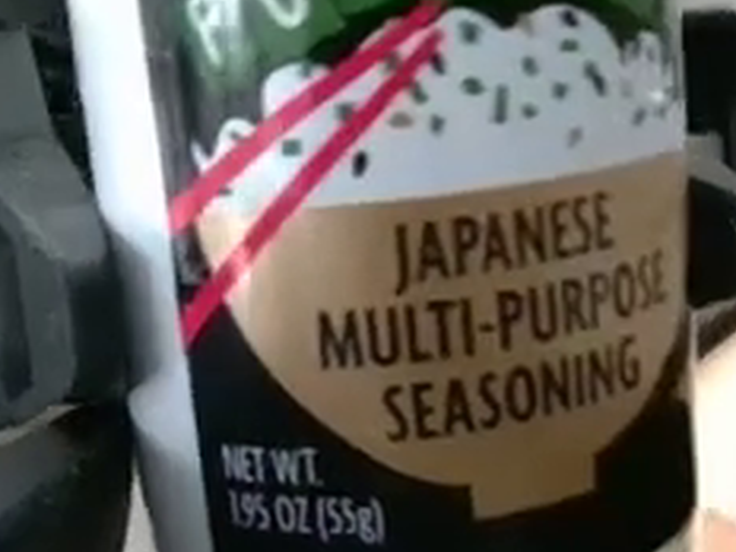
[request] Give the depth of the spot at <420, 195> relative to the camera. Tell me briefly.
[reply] About 7.9 centimetres from the camera.
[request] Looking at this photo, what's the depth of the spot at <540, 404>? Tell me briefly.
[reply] Estimated at 8.4 centimetres.
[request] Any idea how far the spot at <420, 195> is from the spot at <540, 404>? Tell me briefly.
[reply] Approximately 2.0 centimetres.
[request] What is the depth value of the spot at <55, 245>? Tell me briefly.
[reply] 9.5 centimetres or so.
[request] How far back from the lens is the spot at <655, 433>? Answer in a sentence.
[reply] The camera is 9.0 centimetres from the spot at <655, 433>.
